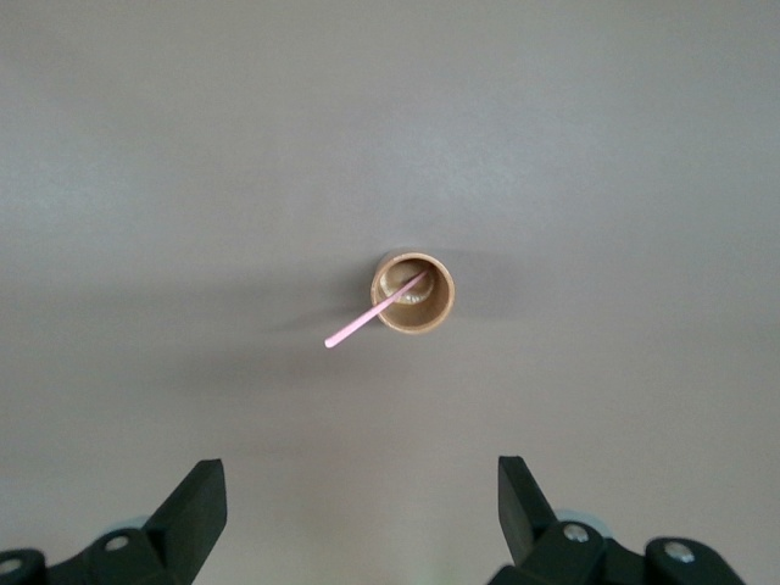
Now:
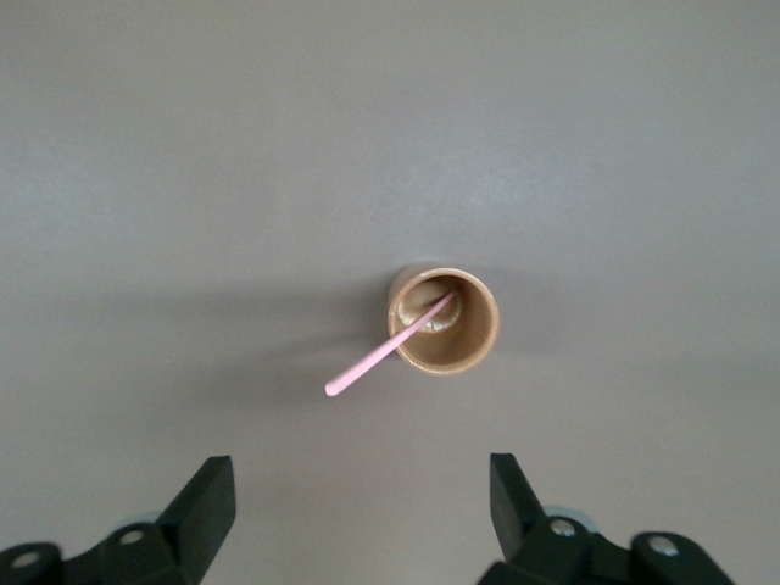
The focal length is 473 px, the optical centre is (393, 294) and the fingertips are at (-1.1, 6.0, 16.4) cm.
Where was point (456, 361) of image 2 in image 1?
[425, 323]
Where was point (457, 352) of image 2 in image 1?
[428, 317]
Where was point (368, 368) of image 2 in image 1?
[354, 328]
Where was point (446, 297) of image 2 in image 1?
[419, 275]
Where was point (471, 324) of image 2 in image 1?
[438, 295]
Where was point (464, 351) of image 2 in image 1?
[432, 316]
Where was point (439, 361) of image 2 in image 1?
[413, 324]
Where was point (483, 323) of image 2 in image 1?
[445, 294]
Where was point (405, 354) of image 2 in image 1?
[385, 319]
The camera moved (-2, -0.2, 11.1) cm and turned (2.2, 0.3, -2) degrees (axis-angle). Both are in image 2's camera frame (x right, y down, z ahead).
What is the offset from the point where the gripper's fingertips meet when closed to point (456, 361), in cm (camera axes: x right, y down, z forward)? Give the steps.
Match in image 1: (425, 323)
Lens distortion: small
Without the rotation = (425, 323) rotated by (-2.2, -0.3, 2) degrees = (421, 342)
Parallax in x = 421 - 456 = -35 px
Pixels from centre = 421 - 393 = 28 px
Depth = (focal length × move right - pixels from centre × move ahead) / parallax = (473 × (-2) - 28 × 11.1) / (-35) = (-946 - 310.8) / (-35) = -1256.8 / (-35) = 35.9 cm
Right of the camera = (x - centre x) × depth / focal length = (456 - 393) × 35.9 / 473 = 4.8 cm
Down from the camera = (y - centre y) × depth / focal length = (361 - 294) × 35.9 / 473 = 5.1 cm
Offset = (right, down, depth) - fingertips = (4.8, 5.1, 35.9) - (-1.1, 6.0, 16.4) = (5.9, -0.9, 19.5) cm
Between the fingers? no
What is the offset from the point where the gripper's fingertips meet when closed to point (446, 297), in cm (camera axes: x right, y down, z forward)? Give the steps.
Match in image 1: (419, 275)
Lens distortion: small
Without the rotation = (419, 275) rotated by (-2.2, -0.3, 2) degrees = (417, 294)
Parallax in x = 417 - 446 = -29 px
Pixels from centre = 417 - 393 = 24 px
Depth = (focal length × move right - pixels from centre × move ahead) / parallax = (473 × (-2) - 24 × 11.1) / (-29) = (-946 - 266.4) / (-29) = -1212.4 / (-29) = 41.8 cm
Right of the camera = (x - centre x) × depth / focal length = (446 - 393) × 41.8 / 473 = 4.7 cm
Down from the camera = (y - centre y) × depth / focal length = (297 - 294) × 41.8 / 473 = 0.3 cm
Offset = (right, down, depth) - fingertips = (4.7, 0.3, 41.8) - (-1.1, 6.0, 16.4) = (5.8, -5.7, 25.4) cm
Between the fingers? no
